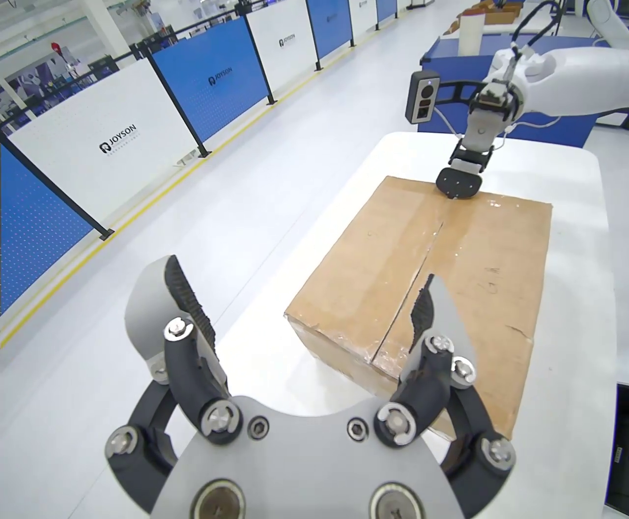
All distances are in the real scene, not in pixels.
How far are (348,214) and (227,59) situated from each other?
11.084 feet

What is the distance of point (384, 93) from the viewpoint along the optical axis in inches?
108.41

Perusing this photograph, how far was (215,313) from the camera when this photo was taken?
137.2 cm

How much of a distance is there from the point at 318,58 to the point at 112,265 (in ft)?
14.478

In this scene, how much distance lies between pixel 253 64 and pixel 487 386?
13.512ft

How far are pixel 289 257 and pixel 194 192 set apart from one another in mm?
2226

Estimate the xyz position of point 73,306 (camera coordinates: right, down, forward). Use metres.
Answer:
(-1.826, 0.328, 1.752)

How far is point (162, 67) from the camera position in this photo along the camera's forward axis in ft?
7.335

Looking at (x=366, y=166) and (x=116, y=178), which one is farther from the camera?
(x=116, y=178)

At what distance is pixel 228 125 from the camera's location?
10.368 feet

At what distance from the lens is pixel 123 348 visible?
138.2 cm

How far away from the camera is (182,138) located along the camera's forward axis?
262.6 cm

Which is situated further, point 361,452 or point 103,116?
point 103,116

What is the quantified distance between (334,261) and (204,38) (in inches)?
138.43

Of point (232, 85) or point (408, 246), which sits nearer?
point (408, 246)

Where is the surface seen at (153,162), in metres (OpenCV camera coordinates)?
(-1.636, -1.098, 2.457)

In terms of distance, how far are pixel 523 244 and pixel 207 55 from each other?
11.710 feet

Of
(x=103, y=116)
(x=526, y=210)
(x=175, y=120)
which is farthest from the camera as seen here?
(x=175, y=120)

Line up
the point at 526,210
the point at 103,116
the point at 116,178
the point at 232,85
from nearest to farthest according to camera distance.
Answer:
1. the point at 526,210
2. the point at 103,116
3. the point at 116,178
4. the point at 232,85

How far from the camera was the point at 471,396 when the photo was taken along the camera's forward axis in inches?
3.01

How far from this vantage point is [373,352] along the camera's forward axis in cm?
23.7

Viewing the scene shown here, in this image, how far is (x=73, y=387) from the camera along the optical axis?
1.295 metres

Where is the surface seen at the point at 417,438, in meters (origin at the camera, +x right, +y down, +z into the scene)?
(0.027, 0.042, 0.055)
